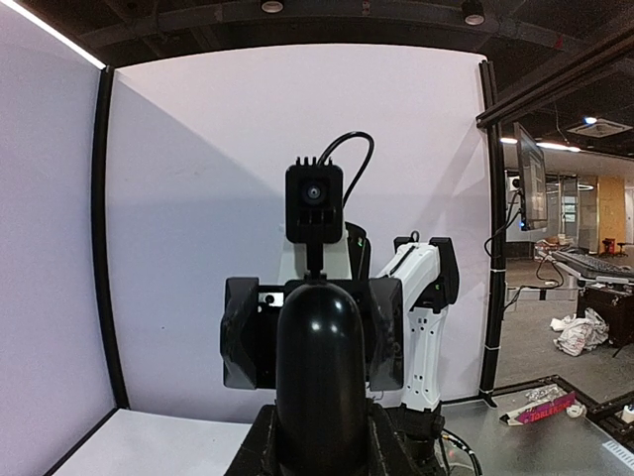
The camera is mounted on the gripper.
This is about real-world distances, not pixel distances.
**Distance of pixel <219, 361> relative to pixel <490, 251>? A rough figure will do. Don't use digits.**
seventy-three centimetres

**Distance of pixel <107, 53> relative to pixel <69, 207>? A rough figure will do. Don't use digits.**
three hundred fifty-six centimetres

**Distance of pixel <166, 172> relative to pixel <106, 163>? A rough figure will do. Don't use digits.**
nineteen centimetres

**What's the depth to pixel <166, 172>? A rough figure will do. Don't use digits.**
seventy-eight centimetres

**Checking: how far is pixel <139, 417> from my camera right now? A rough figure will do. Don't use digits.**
seventy-two centimetres

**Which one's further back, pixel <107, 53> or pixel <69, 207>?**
pixel <107, 53>

